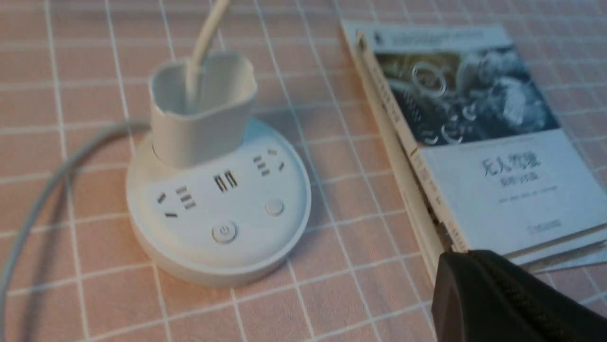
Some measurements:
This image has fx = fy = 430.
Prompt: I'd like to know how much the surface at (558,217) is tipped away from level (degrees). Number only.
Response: 3

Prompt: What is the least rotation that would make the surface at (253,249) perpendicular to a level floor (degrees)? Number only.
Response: 78

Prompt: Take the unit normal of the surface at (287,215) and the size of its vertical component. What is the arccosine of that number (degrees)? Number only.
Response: 12

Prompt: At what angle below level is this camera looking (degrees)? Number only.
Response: 57

